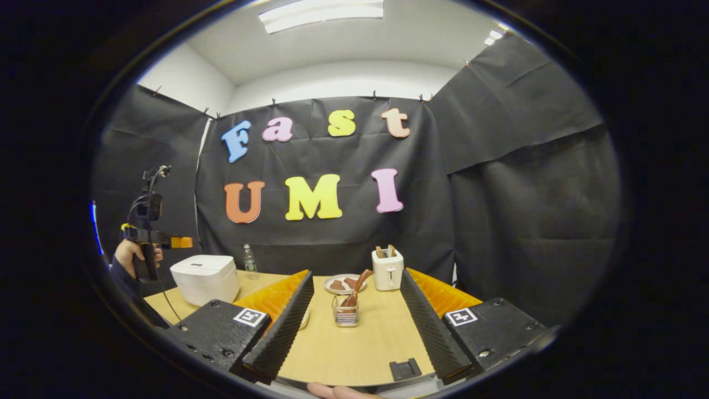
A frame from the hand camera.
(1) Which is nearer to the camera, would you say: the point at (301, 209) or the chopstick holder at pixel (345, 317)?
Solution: chopstick holder at pixel (345, 317)
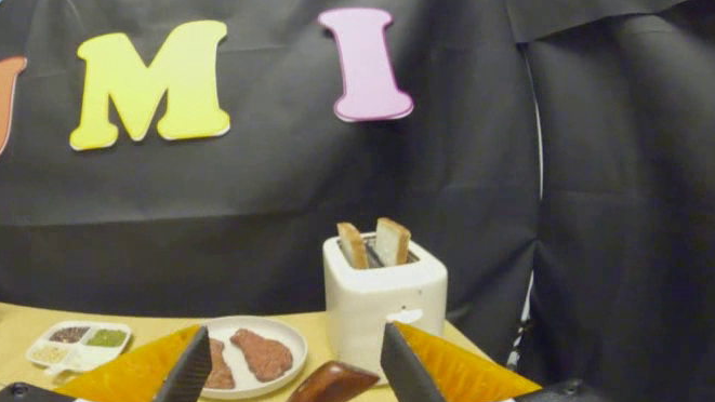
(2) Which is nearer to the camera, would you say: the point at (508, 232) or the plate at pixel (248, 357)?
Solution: plate at pixel (248, 357)
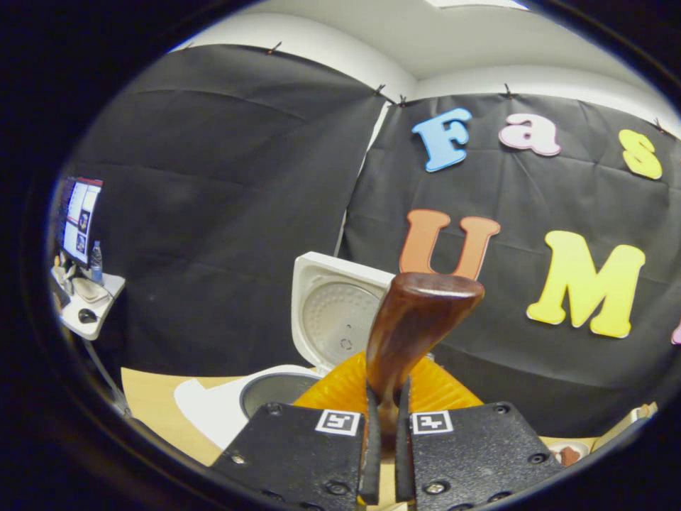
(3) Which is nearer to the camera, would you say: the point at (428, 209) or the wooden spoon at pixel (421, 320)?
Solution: wooden spoon at pixel (421, 320)
